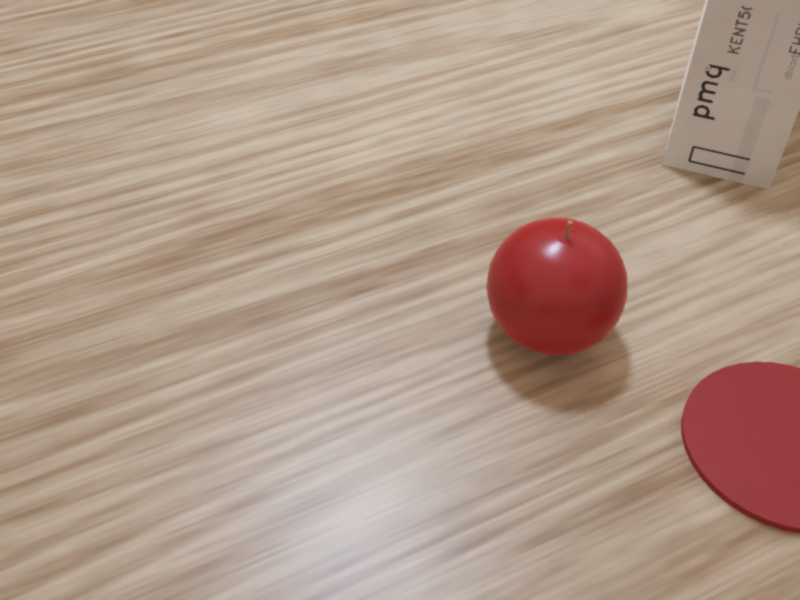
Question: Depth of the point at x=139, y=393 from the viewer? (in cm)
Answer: around 52.7cm

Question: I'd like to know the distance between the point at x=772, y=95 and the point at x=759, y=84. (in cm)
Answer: around 1.0cm

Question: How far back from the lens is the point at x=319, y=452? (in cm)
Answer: around 50.7cm

